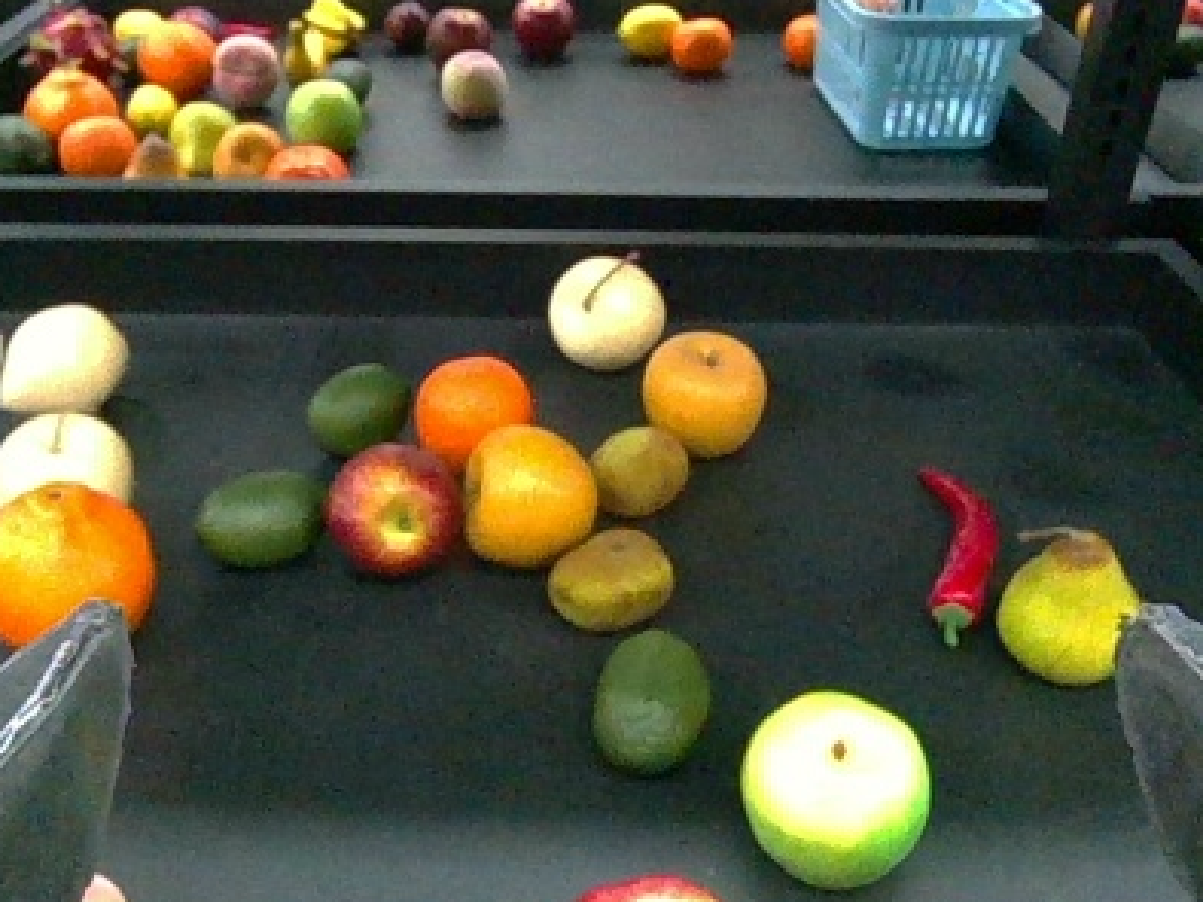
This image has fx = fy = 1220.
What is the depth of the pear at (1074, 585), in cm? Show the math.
Real size ≈ 8.0 cm
Endpoints: (1043, 676), (1093, 535)
Size in the image = √((1093 - 1043)² + (676 - 535)²) = 150 px
Depth = focal length × real size / size in the image = 1220 × 8.0 / 150 = 65.1 cm
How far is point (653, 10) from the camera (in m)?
1.596
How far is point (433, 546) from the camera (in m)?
0.708
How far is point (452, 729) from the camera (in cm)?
62.6
